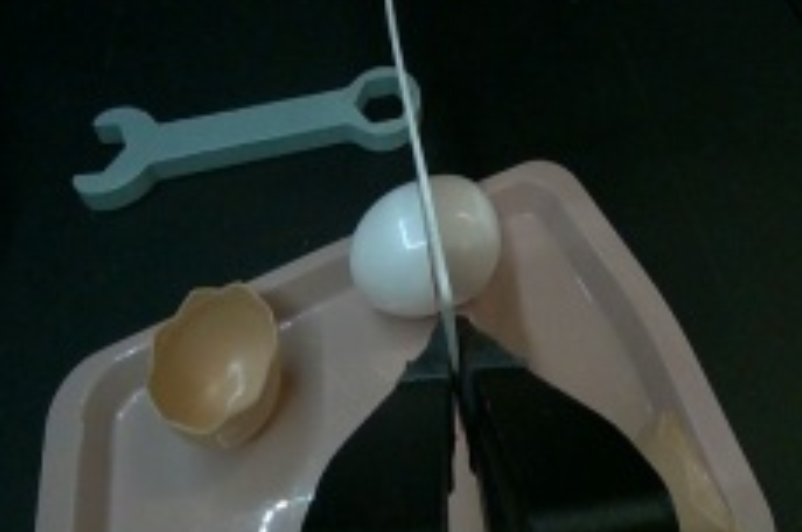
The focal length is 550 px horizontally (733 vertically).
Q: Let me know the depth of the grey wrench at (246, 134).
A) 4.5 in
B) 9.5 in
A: B
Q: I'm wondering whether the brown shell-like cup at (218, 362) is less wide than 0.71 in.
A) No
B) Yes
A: A
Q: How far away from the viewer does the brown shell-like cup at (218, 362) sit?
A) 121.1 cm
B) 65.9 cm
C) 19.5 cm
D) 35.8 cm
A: C
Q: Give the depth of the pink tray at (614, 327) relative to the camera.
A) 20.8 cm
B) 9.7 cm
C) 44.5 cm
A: A
